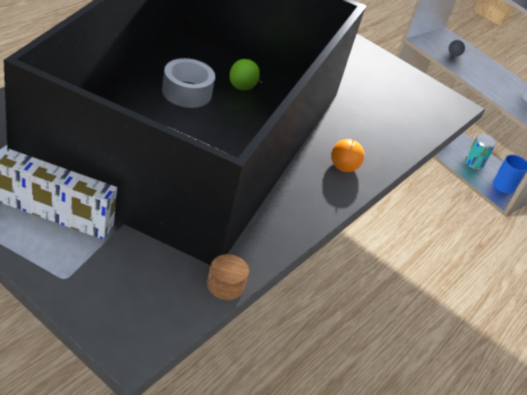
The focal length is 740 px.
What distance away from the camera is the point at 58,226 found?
3.862ft

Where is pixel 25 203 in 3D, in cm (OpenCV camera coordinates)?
(-38.0, 1.0, 117.3)

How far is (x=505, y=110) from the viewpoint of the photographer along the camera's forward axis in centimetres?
237.6

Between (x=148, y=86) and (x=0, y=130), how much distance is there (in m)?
0.315

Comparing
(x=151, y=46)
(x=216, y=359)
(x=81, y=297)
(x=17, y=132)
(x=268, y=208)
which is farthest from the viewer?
(x=216, y=359)

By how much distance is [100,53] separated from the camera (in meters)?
1.353

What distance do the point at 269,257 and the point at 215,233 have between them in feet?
0.426

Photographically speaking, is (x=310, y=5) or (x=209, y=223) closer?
(x=209, y=223)

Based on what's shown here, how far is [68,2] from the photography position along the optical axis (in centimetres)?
293.9

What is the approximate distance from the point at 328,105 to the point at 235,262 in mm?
545

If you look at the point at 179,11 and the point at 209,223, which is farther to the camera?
the point at 179,11

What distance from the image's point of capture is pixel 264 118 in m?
1.496

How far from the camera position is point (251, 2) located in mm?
1552

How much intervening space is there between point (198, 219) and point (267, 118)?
426 mm

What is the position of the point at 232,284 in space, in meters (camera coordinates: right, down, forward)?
(-0.047, 0.131, 1.112)

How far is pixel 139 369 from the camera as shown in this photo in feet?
3.340

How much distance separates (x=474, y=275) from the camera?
227.0 cm
